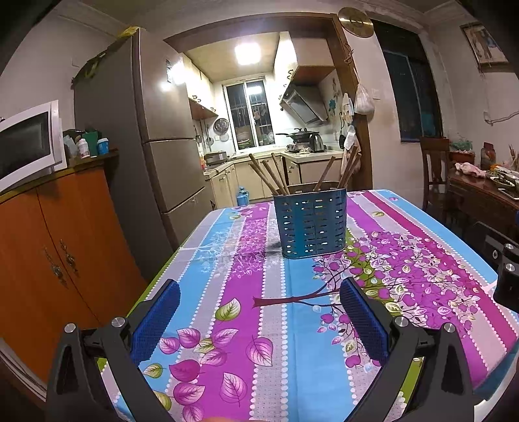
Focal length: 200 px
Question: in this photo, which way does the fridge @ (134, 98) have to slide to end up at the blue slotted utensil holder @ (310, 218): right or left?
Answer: right

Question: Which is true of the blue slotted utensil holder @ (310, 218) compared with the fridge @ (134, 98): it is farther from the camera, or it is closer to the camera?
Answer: closer

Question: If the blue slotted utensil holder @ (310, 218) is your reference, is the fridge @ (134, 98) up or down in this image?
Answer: up

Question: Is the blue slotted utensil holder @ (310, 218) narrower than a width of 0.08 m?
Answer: nope

